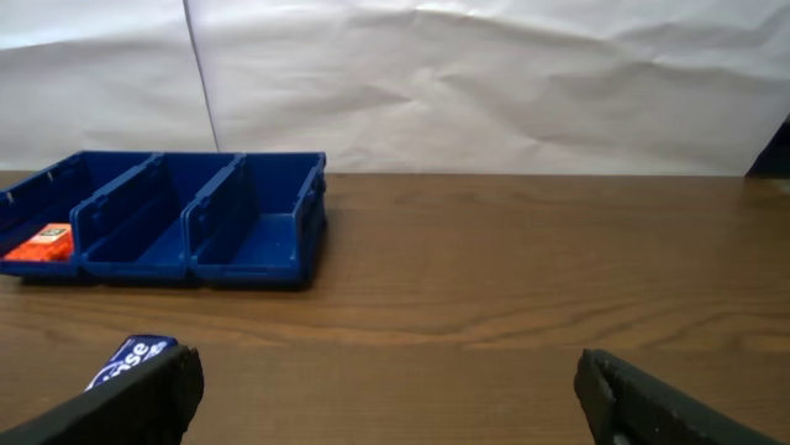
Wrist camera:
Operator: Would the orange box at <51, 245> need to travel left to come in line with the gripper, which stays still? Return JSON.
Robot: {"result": false}
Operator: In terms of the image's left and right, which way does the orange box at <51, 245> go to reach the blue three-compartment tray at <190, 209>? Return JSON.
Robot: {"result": "right"}
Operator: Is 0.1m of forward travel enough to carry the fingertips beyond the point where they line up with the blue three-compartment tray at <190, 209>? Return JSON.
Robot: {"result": false}
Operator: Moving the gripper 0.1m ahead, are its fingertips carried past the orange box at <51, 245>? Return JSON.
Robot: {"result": false}
